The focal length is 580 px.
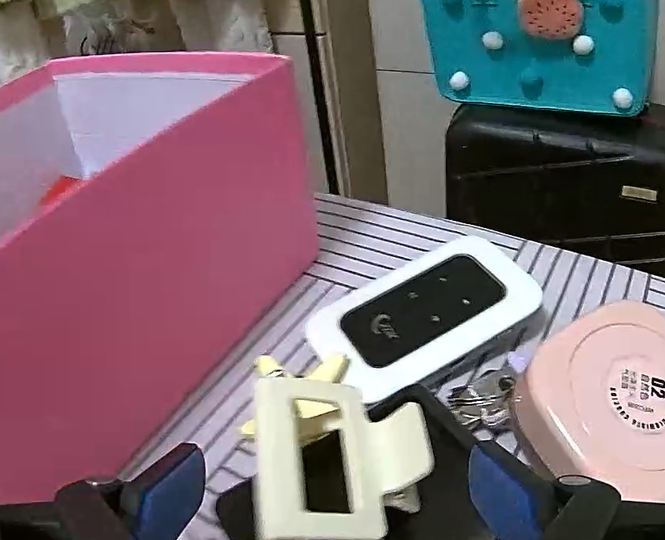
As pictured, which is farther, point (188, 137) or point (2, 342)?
point (188, 137)

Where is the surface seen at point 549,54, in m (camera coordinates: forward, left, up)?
(0.697, -0.283, 0.288)

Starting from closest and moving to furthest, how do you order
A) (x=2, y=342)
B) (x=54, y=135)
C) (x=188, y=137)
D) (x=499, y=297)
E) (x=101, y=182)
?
(x=2, y=342)
(x=101, y=182)
(x=188, y=137)
(x=499, y=297)
(x=54, y=135)

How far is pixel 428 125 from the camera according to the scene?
1054 millimetres

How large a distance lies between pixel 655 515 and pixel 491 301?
166 mm

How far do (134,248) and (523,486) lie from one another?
0.150 meters

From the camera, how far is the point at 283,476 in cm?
15.0

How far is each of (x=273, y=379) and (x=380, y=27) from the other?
3.094ft

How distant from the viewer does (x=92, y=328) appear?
18.5 cm

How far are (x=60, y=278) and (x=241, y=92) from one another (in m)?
0.104

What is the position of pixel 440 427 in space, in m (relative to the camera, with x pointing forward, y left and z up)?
(0.196, -0.038, -0.054)

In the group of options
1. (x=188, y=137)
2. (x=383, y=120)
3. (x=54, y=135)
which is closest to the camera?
(x=188, y=137)

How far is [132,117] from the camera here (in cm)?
33.1

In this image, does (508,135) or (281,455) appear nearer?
(281,455)

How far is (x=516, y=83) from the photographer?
74.8cm

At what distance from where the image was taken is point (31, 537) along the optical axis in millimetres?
78

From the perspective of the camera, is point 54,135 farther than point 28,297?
Yes

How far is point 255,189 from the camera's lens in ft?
0.817

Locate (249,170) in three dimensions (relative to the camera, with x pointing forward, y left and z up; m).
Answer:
(0.242, 0.035, 0.042)

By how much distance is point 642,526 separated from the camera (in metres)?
0.077

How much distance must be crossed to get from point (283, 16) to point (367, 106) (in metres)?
0.275

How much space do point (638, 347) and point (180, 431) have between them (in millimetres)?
181

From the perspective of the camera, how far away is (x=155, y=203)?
19.9 centimetres
